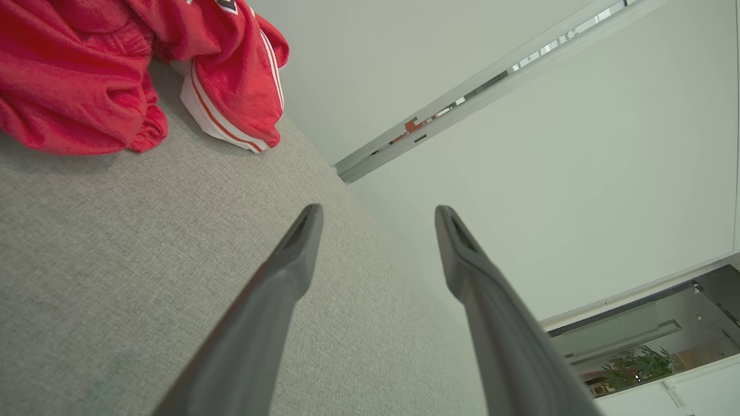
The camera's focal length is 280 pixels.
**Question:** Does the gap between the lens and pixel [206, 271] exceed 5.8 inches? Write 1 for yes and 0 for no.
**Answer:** 1

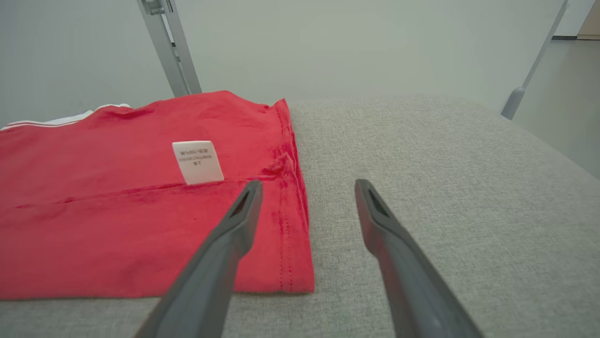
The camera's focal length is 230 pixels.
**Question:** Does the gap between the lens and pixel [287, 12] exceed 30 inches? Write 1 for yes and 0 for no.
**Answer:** 0

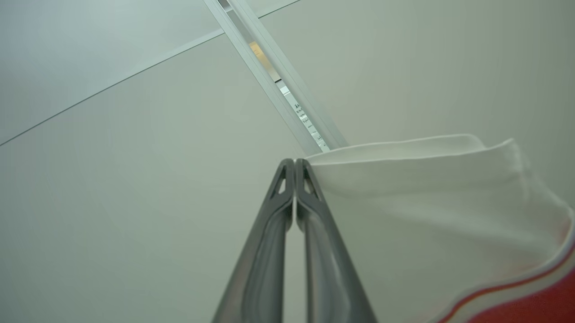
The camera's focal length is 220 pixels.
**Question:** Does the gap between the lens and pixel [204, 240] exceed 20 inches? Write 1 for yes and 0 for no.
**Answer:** 0

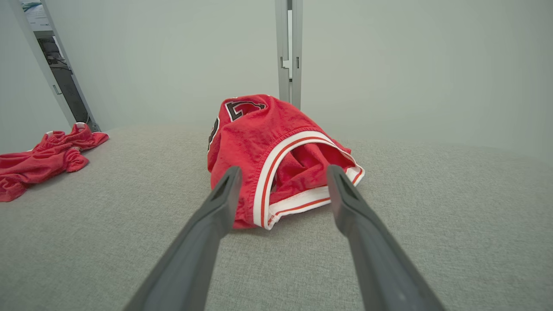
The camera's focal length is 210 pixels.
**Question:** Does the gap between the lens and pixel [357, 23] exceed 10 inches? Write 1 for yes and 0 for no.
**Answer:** 1

